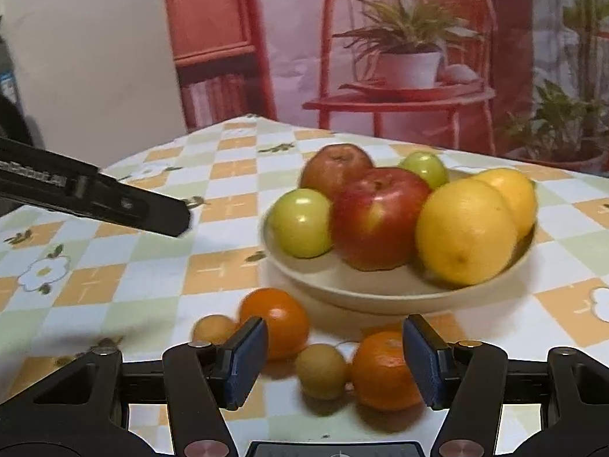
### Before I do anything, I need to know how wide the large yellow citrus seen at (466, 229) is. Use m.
0.054 m

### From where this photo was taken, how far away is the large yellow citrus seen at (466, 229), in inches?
8.2 in

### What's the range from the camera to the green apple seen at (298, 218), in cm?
28.2 cm

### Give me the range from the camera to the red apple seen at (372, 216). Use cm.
24.7 cm

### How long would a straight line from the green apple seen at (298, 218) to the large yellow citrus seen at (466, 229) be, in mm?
116 mm

